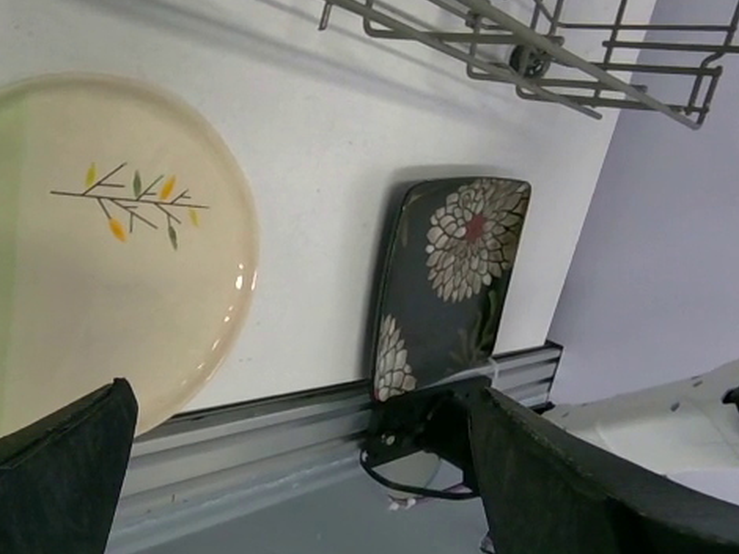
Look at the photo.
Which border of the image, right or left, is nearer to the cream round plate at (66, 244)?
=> left
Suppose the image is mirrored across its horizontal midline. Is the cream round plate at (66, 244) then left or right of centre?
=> left
